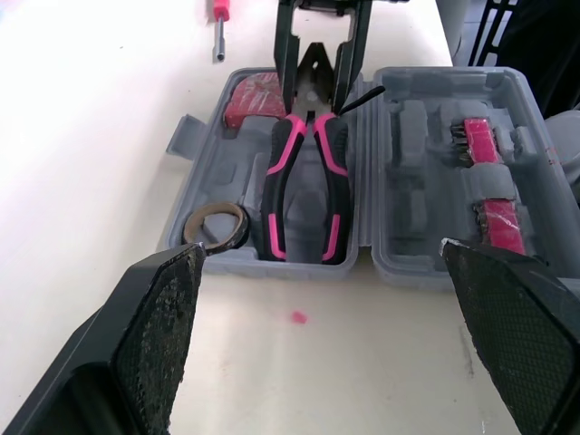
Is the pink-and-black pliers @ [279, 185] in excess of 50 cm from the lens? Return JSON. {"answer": false}
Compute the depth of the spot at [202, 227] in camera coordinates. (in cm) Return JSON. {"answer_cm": 22.3}
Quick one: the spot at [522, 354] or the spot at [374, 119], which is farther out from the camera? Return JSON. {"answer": "spot at [374, 119]"}
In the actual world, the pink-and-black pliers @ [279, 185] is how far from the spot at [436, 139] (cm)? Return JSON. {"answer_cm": 12.7}
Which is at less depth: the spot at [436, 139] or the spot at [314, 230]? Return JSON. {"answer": "spot at [314, 230]"}
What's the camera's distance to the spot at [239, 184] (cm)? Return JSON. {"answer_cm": 24.3}
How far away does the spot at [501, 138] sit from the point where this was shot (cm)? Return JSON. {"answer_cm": 24.9}
